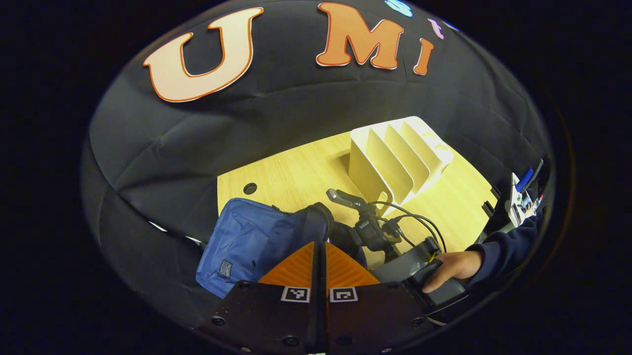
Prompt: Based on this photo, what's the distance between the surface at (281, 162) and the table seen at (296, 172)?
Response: Around 10 centimeters, point to point.

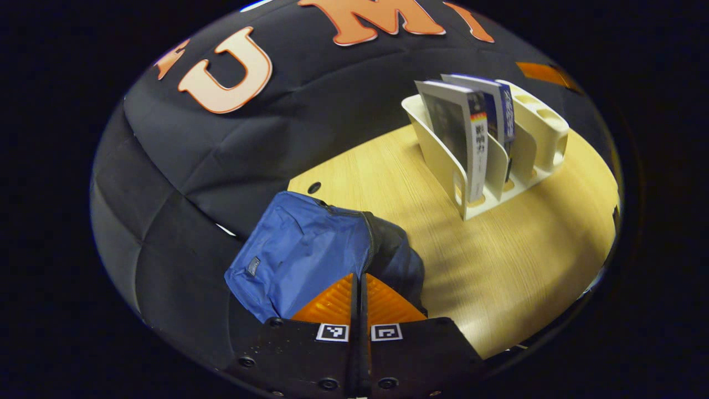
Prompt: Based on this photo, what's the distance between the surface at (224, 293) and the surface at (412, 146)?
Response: Around 92 centimeters, point to point.

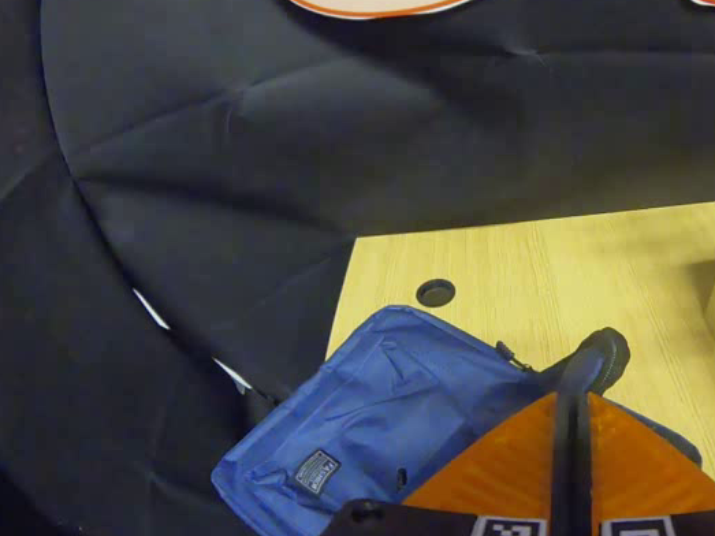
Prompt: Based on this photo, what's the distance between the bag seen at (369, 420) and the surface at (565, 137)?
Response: Around 45 centimeters, point to point.

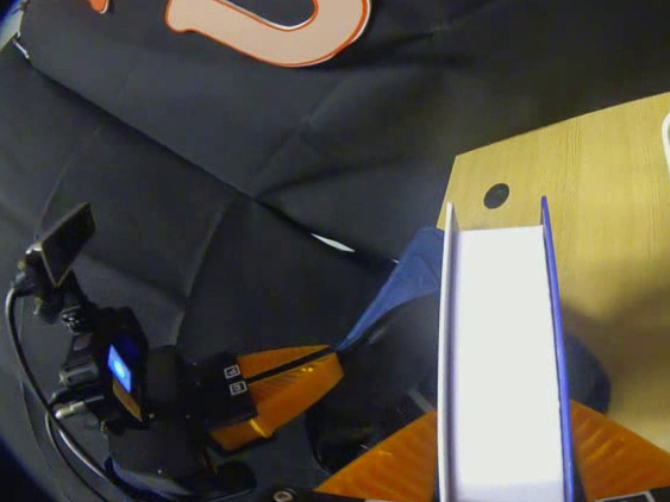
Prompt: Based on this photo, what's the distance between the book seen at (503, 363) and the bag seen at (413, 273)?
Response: Around 42 centimeters, point to point.

